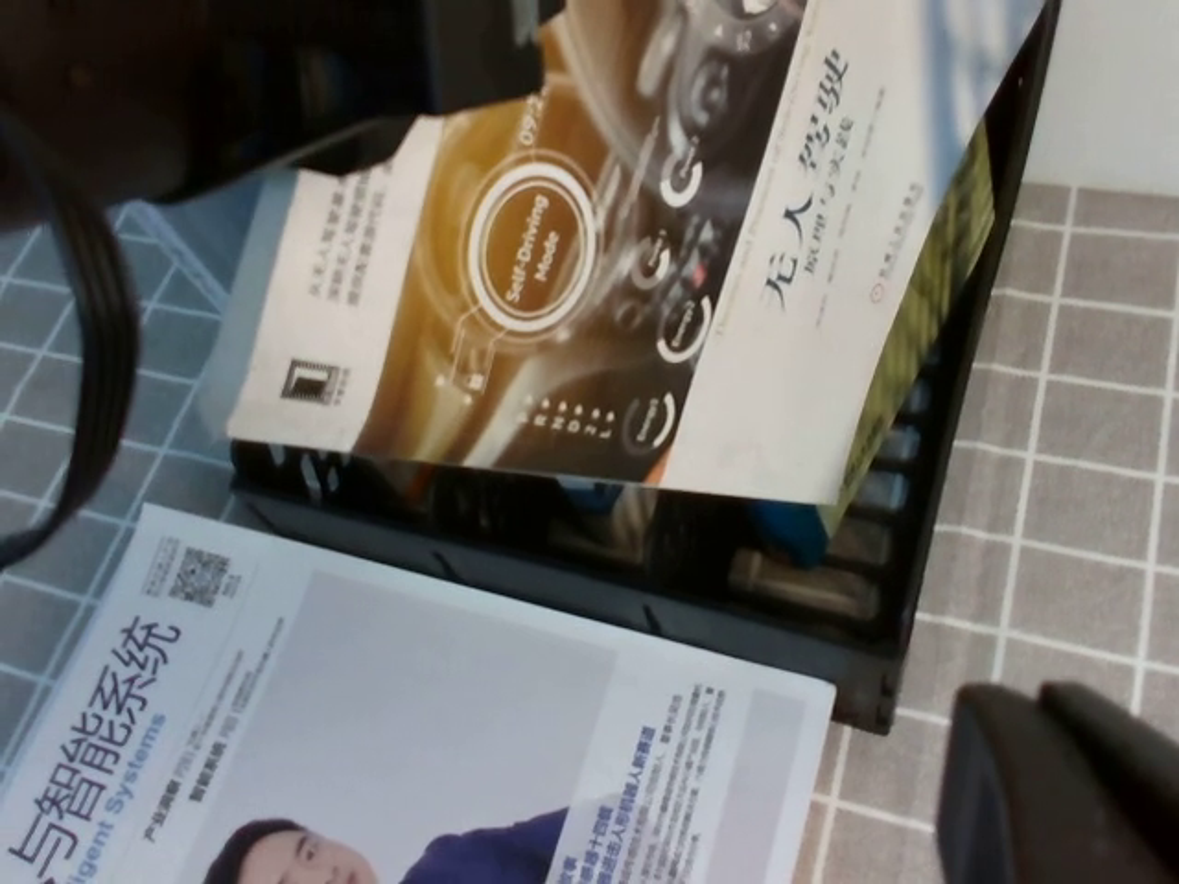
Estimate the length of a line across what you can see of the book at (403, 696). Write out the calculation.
True span ≈ 30.0 cm
Edges: (54, 696), (833, 696)
Span in pixels = 833 - 54 = 779 px
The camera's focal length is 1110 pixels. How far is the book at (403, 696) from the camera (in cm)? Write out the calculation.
Depth = focal length × true span / span in pixels = 1110 × 30.0 / 779 = 42.7 cm
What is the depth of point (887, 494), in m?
0.461
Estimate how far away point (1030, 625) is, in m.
0.431
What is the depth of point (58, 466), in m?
0.539
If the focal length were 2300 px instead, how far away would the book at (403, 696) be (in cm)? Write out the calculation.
Depth = focal length × true span / span in pixels = 2300 × 30.0 / 779 = 88.6 cm
